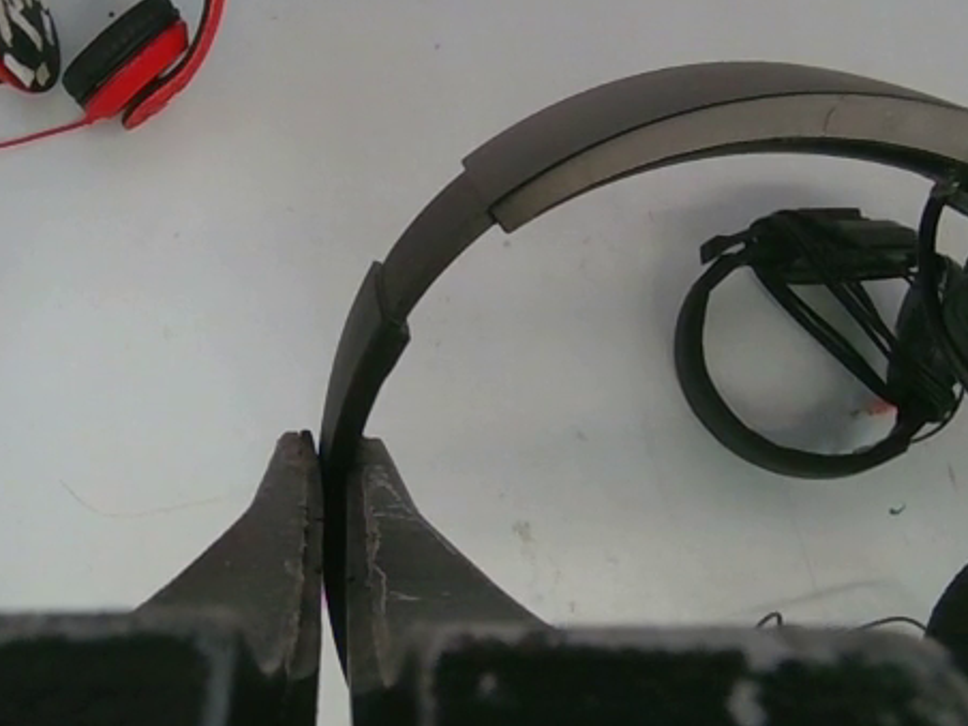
Which way should I slide the picture under the crop box to centre the ear cup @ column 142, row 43, right or left?
Answer:
Right.
Suppose the image is cut in two down the middle and only the right piece is saved. Is the ear cup in the saved piece?
Answer:
No.
